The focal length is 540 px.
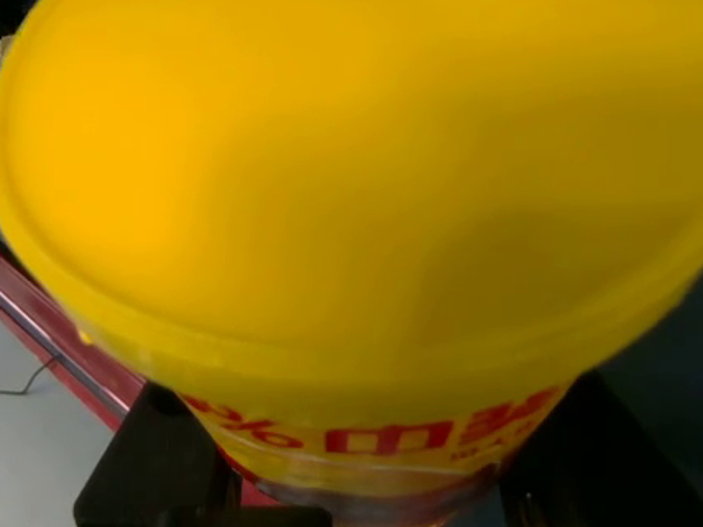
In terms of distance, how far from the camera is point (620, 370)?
0.305 metres

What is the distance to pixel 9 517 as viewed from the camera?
1107 mm

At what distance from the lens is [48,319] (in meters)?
0.363

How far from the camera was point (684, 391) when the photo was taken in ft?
0.973

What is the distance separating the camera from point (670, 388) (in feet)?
0.978

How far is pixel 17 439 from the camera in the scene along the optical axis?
1207mm

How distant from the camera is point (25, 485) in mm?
1147
